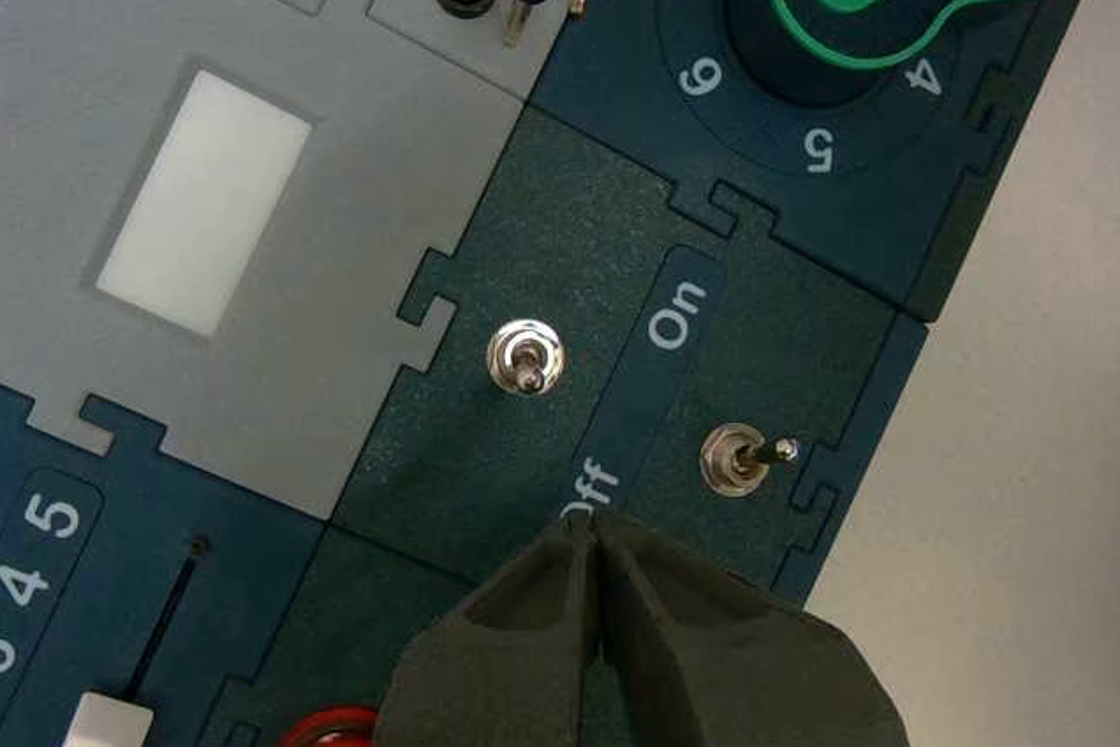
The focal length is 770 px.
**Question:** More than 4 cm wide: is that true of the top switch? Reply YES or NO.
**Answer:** NO.

